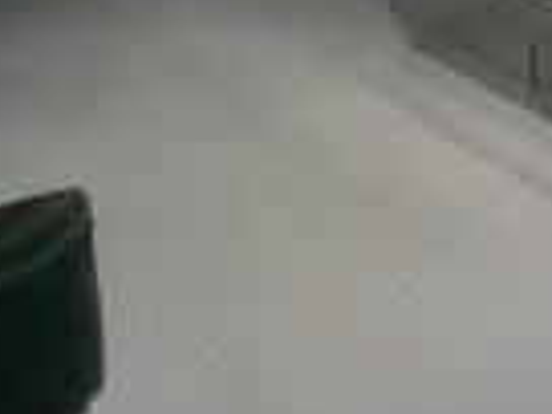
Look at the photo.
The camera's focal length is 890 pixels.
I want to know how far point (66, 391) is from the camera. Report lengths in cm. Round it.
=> 9 centimetres
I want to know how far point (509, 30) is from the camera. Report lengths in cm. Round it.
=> 23 centimetres
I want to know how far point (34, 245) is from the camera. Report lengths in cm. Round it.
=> 8 centimetres
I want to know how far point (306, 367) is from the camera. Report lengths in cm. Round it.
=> 20 centimetres
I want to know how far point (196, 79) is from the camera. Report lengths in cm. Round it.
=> 30 centimetres
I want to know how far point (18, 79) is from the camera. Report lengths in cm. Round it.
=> 32 centimetres
